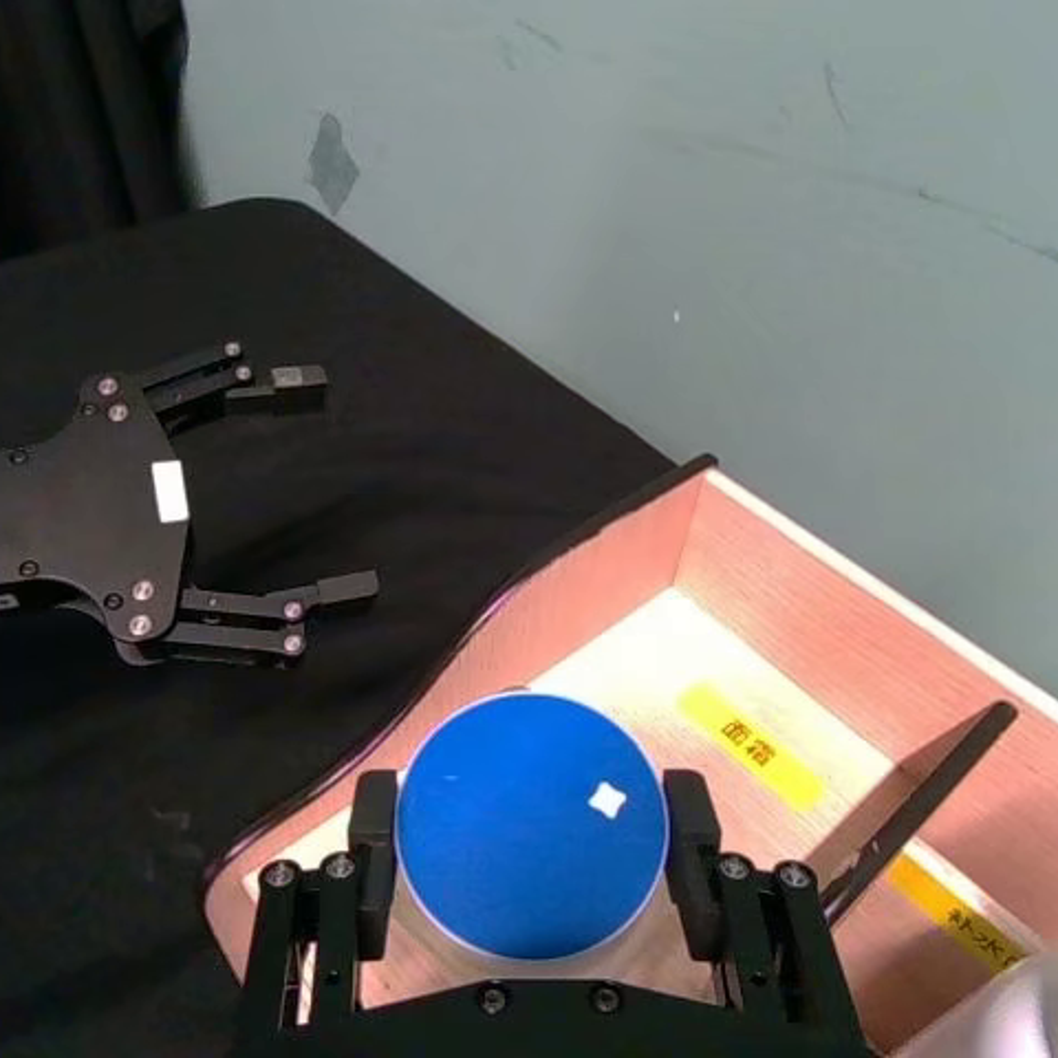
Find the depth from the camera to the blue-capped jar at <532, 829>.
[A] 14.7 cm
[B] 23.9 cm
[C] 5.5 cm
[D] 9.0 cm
A
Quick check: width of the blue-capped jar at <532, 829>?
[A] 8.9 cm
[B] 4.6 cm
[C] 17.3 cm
B
